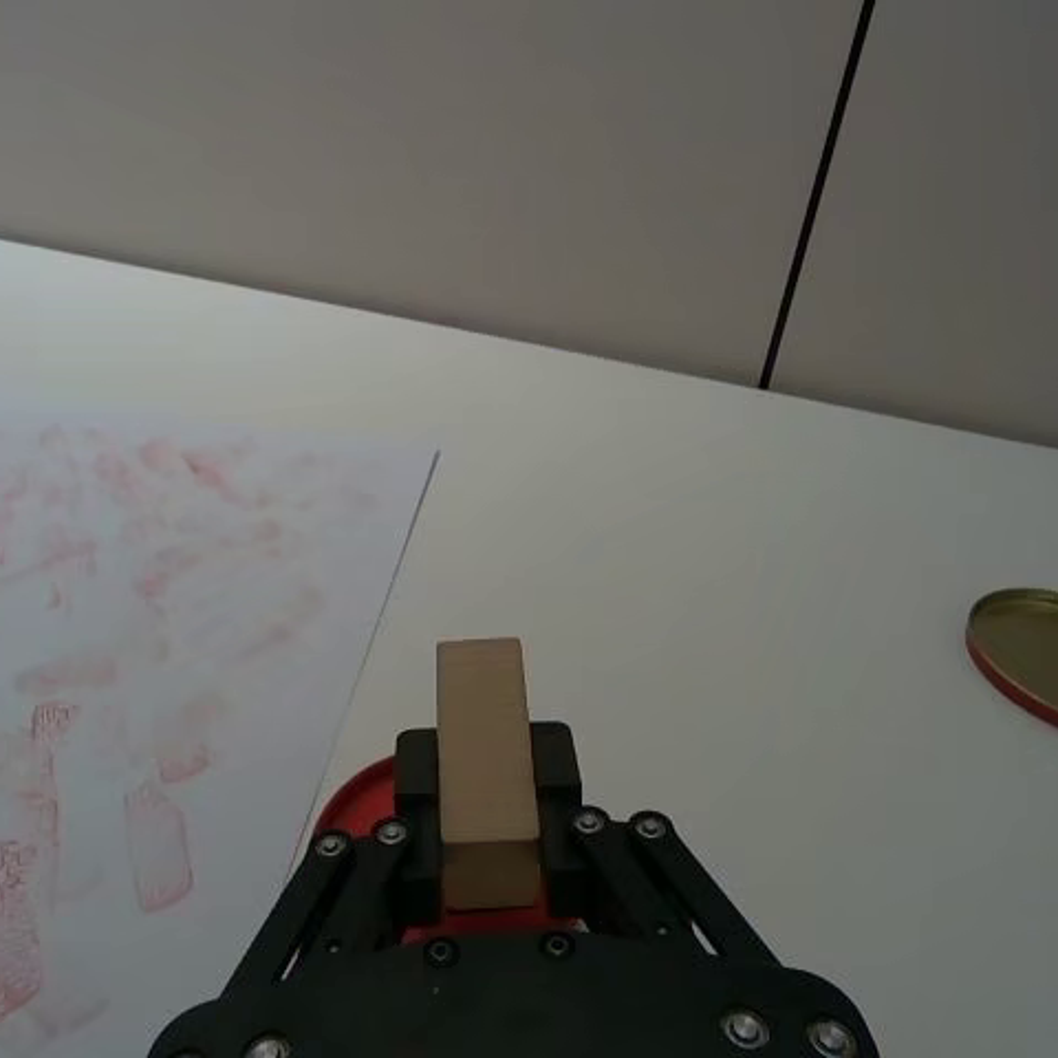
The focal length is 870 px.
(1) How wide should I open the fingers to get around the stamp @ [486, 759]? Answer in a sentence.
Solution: The stamp @ [486, 759] is roughly 17 mm across.
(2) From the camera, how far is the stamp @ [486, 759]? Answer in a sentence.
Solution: From where the picture was taken, the stamp @ [486, 759] is about 156 mm away.
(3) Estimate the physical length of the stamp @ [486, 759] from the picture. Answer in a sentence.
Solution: The physical length of the stamp @ [486, 759] comes to roughly 49 mm.
